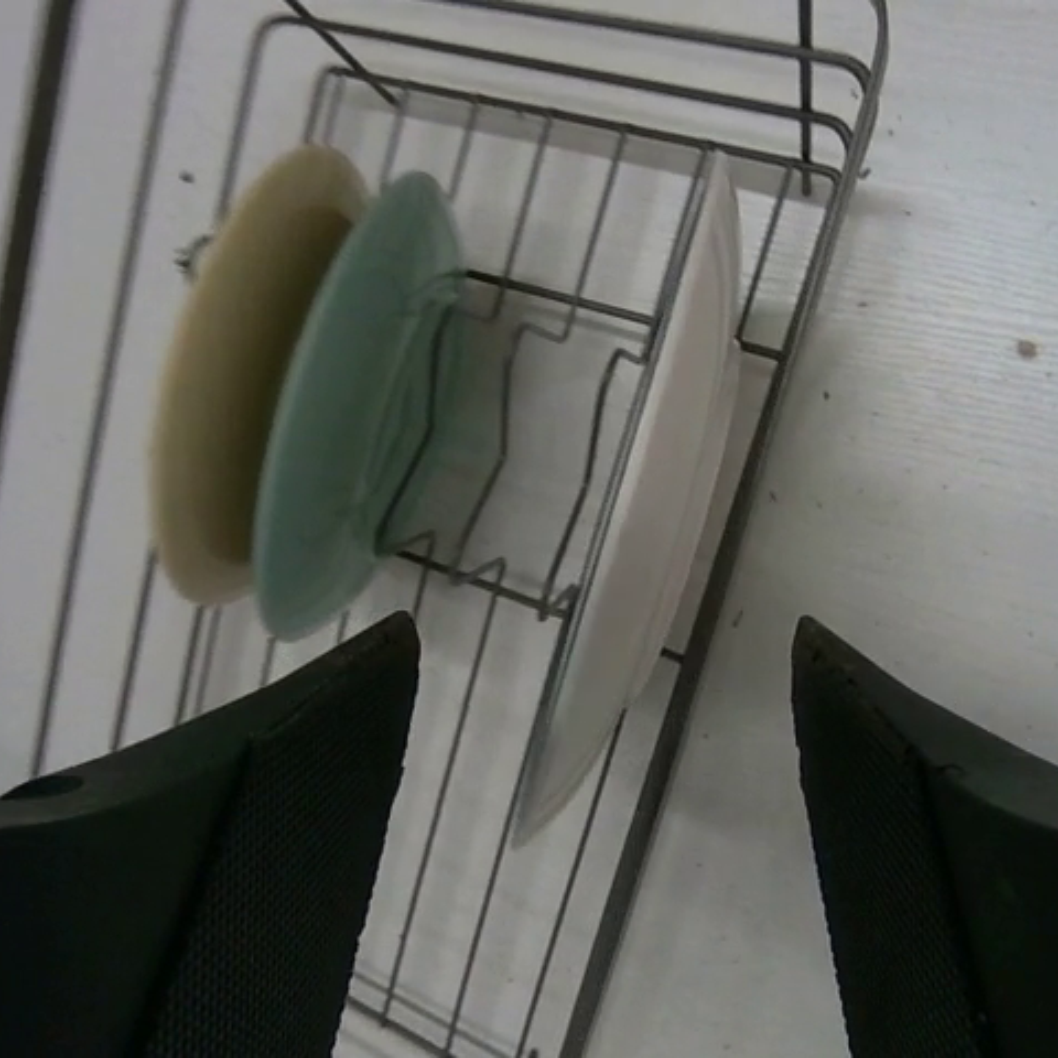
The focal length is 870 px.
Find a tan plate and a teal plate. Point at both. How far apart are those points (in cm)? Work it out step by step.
Tan plate: pixel (272, 252), depth ≈ 23.5 cm
Teal plate: pixel (360, 413), depth ≈ 23.0 cm
Offset across the image ≈ 5.2 cm
Depth offset = 23.5 - 23.0 = 0.5 cm
Total distance = √(offset across the image² + depth offset²) = √(5.2² + 0.5²) = 5.2 cm
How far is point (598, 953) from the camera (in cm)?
34.6
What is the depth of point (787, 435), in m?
0.308
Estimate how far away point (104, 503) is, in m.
0.415
